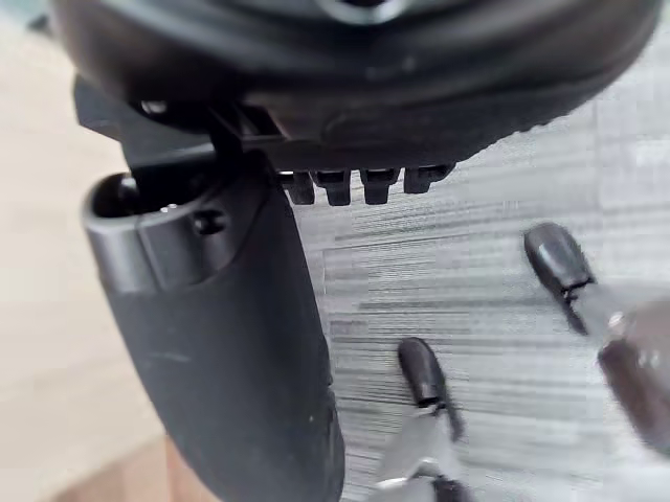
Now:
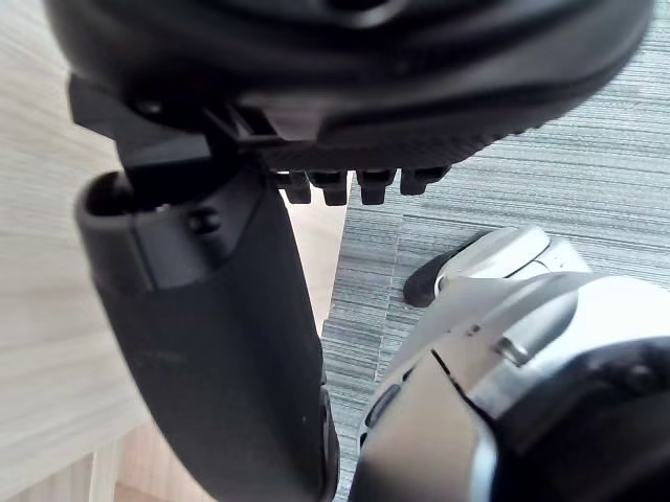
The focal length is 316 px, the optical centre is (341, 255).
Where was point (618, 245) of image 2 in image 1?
[510, 229]
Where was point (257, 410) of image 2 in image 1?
on the gripper
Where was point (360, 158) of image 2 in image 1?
on the gripper
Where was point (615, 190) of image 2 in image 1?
[497, 178]
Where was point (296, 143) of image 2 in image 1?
on the gripper
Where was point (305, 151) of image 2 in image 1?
on the gripper
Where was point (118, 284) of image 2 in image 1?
on the gripper
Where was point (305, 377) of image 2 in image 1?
on the gripper
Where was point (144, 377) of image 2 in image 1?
on the gripper
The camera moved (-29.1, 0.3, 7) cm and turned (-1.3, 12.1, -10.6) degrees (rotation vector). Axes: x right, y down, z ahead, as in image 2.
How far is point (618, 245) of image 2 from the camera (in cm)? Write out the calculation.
Match in image 1: (510, 229)
Lens distortion: small
Without the rotation = (510, 229) rotated by (1.3, -12.1, 10.6) degrees = (435, 247)
Parallax in x = 435 - 618 = -183 px
Pixels from centre = 435 - 341 = 94 px
Depth = (focal length * move right - pixels from centre * move ahead) / parallax = (316 * (-29.1) - 94 * 7) / (-183) = (-9195.6 - 658) / (-183) = -9853.6 / (-183) = 53.8 cm
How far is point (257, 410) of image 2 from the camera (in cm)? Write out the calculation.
Match in image 1: it moves with the camera, so can't triangulate
Depth ~ 5.8 cm
